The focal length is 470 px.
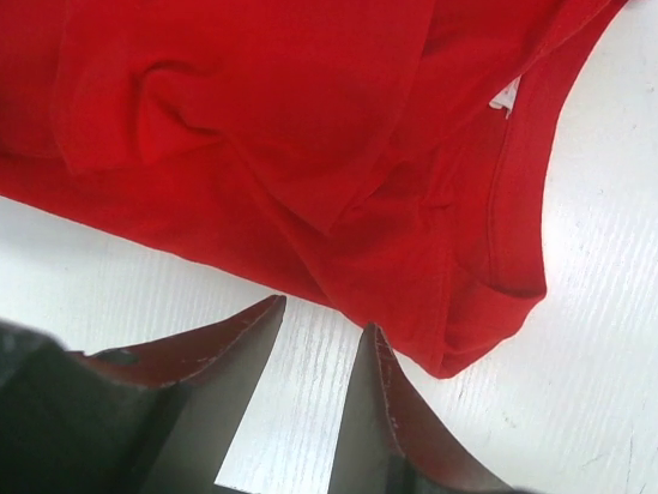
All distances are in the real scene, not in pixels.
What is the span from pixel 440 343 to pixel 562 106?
4.85 inches

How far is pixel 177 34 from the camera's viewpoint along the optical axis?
8.36 inches

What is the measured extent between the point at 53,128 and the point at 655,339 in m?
0.312

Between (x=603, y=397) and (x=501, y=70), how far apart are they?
17.4 cm

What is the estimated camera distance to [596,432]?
0.238 m

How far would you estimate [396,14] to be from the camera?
0.646 ft

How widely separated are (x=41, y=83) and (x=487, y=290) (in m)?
0.233

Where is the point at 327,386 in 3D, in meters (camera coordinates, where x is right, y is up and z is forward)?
(-0.001, -0.075, 0.247)

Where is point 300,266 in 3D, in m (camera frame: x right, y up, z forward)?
(-0.014, -0.010, 0.227)

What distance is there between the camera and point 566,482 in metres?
0.244

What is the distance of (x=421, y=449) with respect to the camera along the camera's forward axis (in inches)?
2.71

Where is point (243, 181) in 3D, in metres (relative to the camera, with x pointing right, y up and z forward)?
(-0.039, 0.030, 0.221)

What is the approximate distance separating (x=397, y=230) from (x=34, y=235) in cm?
18.9

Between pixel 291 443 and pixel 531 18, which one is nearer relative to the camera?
pixel 531 18

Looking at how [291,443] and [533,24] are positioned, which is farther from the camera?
[291,443]

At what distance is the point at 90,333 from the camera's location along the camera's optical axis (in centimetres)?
25.5

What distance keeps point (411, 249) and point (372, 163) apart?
44 millimetres

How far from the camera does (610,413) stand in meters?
0.236

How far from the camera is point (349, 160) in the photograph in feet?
0.667

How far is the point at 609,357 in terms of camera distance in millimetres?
232
